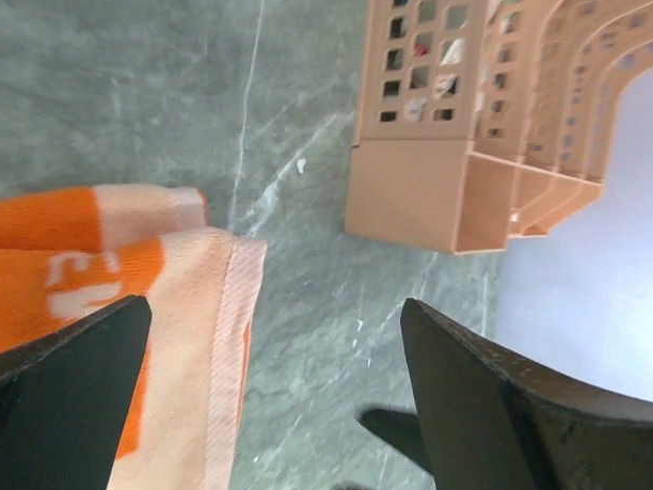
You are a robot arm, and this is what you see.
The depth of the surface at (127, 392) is 126 millimetres.
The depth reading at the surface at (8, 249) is 168 millimetres.
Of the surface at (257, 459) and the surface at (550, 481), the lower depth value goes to the surface at (550, 481).
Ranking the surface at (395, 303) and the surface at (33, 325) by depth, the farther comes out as the surface at (395, 303).
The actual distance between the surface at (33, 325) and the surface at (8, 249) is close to 32 millimetres.
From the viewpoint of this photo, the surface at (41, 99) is 186 millimetres away.
